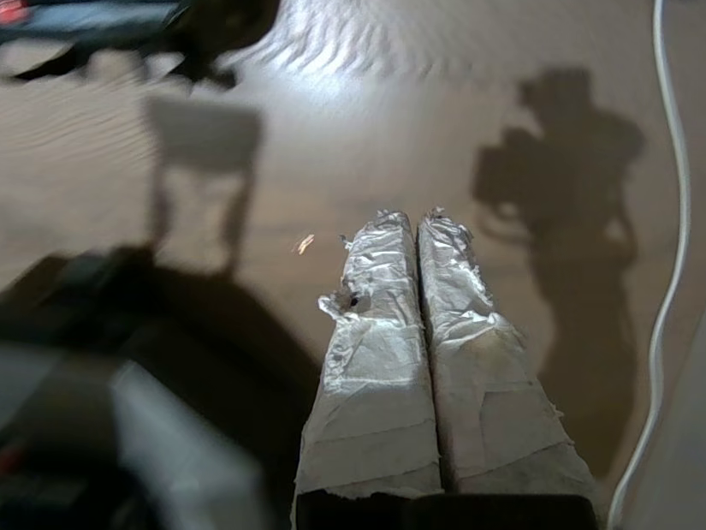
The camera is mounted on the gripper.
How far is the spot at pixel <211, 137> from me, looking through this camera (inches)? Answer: about 25.4 inches
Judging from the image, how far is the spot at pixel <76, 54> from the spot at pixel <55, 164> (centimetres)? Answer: about 13.9 centimetres
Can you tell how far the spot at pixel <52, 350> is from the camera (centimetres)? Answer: about 46.7 centimetres
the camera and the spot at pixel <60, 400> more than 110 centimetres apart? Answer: no
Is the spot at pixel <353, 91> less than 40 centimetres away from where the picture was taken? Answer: no
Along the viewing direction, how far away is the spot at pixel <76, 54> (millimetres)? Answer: about 622 millimetres
